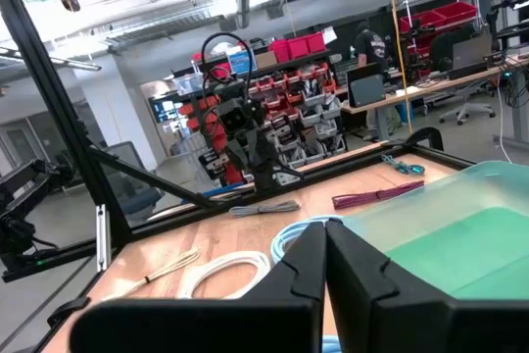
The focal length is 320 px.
State the lateral offset of the translucent green tray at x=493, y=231 with respect to the gripper tips. Give it in cm.
24.4 cm to the right
How far ahead of the fingertips is the translucent green tray, measured along the gripper's pointing direction, in cm?
about 25.5 cm
